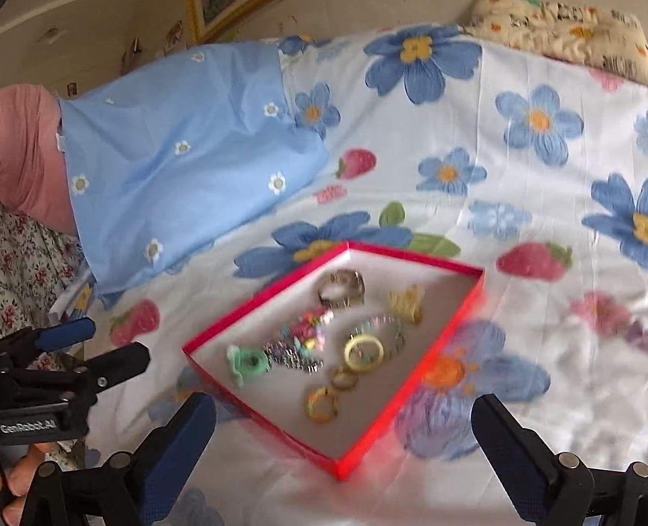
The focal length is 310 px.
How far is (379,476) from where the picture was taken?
15.6 cm

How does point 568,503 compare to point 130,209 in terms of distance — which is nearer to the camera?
point 568,503

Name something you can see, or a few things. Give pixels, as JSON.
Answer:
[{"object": "green bracelet", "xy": [247, 363]}, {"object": "shallow red box", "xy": [260, 410]}, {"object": "yellow bangle", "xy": [364, 353]}]

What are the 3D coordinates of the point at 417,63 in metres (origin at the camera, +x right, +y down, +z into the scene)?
(0.191, -0.443, 0.545)

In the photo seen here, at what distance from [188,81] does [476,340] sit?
917 millimetres

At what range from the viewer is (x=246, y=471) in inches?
6.50

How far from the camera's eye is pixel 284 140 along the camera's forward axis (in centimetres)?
74.9

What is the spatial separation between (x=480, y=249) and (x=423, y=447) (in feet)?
1.121

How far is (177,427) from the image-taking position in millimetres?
75

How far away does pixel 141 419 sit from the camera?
0.884 feet

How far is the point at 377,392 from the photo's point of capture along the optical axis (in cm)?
22.9

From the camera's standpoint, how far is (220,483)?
0.159 m

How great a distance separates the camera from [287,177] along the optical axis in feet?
2.346

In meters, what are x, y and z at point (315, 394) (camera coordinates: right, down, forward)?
(-0.008, 0.107, 0.236)

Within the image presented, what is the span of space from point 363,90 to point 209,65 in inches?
18.99

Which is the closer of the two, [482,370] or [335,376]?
[482,370]

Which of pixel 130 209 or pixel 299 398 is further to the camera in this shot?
pixel 130 209

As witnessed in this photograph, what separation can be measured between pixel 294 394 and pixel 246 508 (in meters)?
0.113
